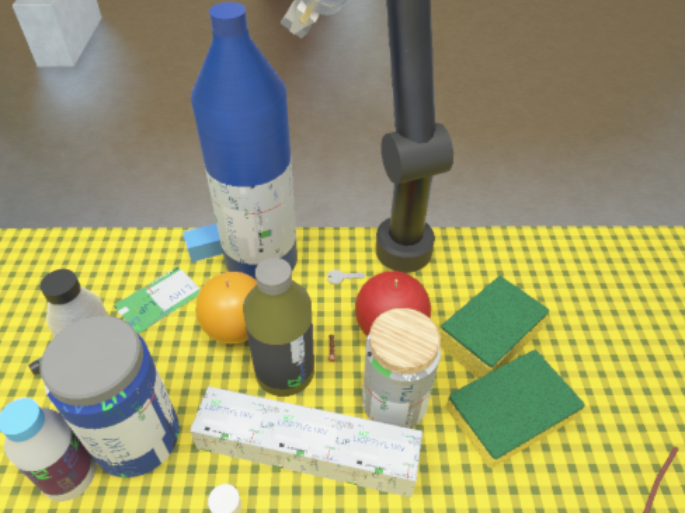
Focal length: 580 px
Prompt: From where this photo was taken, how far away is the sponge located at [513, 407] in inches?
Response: I'd say 21.7 inches.

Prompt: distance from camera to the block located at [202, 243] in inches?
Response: Approximately 27.0 inches.

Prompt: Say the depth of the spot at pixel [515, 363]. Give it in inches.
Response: Estimated at 22.9 inches.

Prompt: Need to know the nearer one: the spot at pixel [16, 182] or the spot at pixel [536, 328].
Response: The spot at pixel [536, 328], I think.

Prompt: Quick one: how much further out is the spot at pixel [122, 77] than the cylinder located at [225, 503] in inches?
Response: About 84.5 inches further away.

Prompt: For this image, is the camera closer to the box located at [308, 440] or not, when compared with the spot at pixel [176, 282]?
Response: Yes

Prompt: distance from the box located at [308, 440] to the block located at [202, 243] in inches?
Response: Looks like 11.2 inches.

